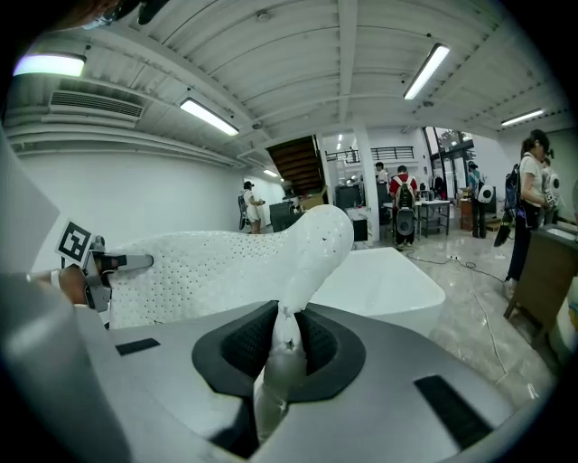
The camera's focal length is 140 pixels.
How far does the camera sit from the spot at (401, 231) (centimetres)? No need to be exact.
It's 206 centimetres away.
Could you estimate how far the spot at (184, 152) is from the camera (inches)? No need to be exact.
Roughly 83 inches.
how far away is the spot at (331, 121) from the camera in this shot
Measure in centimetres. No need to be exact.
258 centimetres or so.
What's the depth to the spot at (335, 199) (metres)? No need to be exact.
Close to 3.25 metres.
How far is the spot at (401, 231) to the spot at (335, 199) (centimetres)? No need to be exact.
I'd say 168 centimetres.
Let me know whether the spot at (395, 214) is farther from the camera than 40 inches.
Yes
